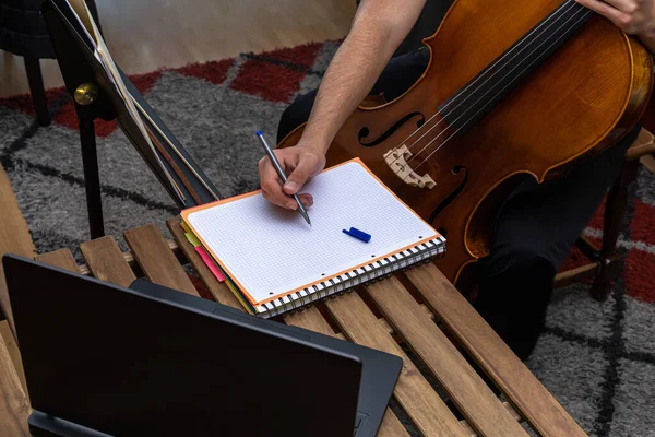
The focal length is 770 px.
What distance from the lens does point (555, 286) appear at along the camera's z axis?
6.03 feet

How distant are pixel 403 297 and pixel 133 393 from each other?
42 centimetres

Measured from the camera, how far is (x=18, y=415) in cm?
86

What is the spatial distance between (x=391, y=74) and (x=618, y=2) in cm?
60

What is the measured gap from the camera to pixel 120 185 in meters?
2.15

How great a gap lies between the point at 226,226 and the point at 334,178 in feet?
0.66

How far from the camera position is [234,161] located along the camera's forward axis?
7.38 feet

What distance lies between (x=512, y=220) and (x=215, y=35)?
5.67ft

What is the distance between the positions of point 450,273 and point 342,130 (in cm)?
35

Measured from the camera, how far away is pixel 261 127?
2.37 metres

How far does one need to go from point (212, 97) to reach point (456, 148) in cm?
126

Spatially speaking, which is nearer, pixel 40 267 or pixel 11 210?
pixel 40 267

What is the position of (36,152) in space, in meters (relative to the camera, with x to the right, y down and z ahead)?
(-0.84, -0.19, 2.21)

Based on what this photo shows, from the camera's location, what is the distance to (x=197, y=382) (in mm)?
689

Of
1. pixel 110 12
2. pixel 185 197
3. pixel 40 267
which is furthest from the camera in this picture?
pixel 110 12

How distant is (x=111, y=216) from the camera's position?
6.72ft

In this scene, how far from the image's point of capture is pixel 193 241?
1.08 meters

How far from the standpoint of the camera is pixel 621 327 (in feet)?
6.13

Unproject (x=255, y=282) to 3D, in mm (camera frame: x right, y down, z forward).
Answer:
(-93, 83, 1000)

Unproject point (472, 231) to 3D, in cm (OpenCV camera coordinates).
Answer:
(26, 2, 140)

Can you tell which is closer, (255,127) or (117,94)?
(117,94)

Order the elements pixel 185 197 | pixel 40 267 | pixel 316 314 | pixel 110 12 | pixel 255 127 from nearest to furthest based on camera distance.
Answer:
pixel 40 267 < pixel 316 314 < pixel 185 197 < pixel 255 127 < pixel 110 12

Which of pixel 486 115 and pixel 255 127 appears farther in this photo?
pixel 255 127
